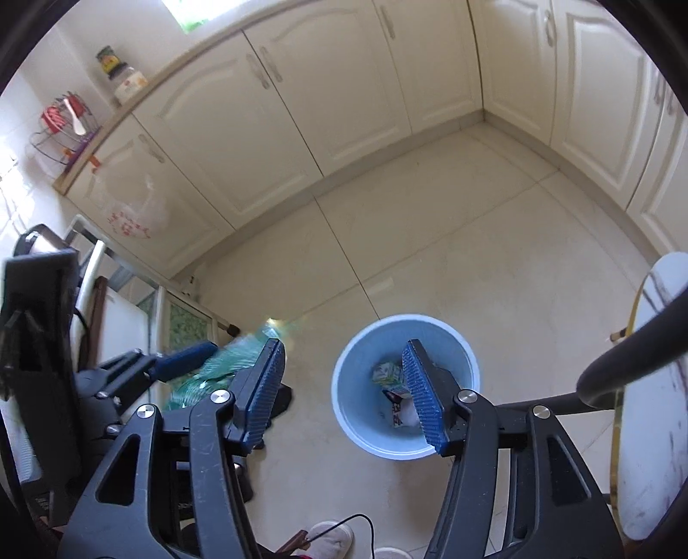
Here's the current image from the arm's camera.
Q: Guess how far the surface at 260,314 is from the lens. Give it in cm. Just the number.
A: 91.0
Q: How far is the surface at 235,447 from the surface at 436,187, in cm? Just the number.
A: 105.0
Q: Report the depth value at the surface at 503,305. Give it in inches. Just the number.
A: 25.6
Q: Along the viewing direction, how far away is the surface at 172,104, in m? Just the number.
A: 0.583
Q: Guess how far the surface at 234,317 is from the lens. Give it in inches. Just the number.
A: 37.2
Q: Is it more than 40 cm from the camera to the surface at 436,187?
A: yes
